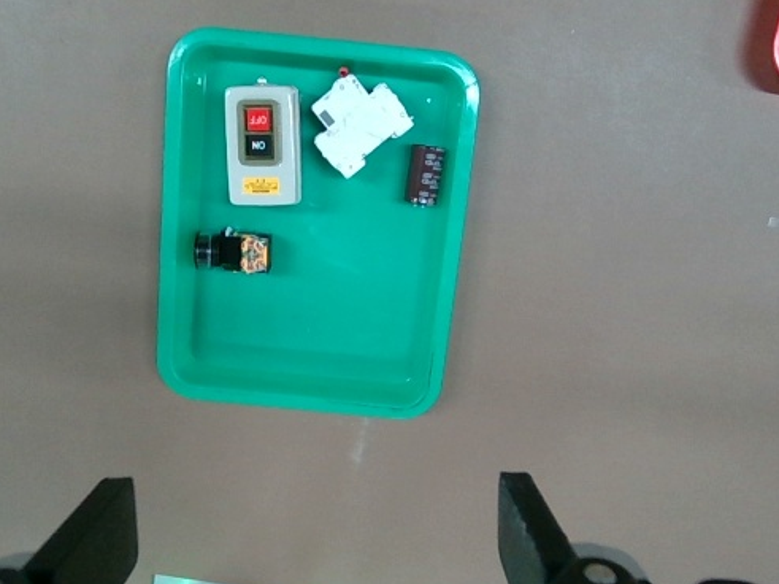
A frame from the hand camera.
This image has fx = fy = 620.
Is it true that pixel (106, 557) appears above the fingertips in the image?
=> no
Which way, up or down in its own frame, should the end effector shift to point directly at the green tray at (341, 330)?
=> down
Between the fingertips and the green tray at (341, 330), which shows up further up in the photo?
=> the green tray at (341, 330)
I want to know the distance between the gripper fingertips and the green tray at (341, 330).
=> 0.423 metres
